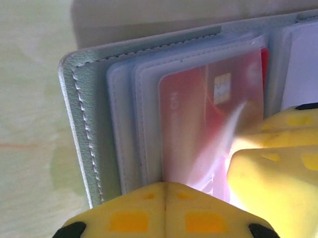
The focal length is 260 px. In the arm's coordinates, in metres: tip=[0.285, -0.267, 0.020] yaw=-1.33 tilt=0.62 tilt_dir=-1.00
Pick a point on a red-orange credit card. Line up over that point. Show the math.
Red-orange credit card: pixel (202, 105)
Where the gripper would land: (165, 180)
Error right in the image ≈ 0.014 m
Error up in the image ≈ 0.027 m
Image right, in the arm's axes = (cos(yaw), sin(yaw)) = (cos(-1.33), sin(-1.33)) = (0.238, -0.971)
Image up, in the arm's axes = (-sin(yaw), cos(yaw)) = (0.971, 0.238)
Move = error right * image right + error up * image up = 0.014 * (0.238, -0.971) + 0.027 * (0.971, 0.238) = (0.030, -0.007) m
New position = tip + move = (0.285, -0.267) + (0.030, -0.007) = (0.315, -0.274) m
Length of the move = sqrt(0.030^2 + (-0.007)^2) = 0.031 m
Already lined up (within 0.02 m)? 0.031 >= 0.02, so no
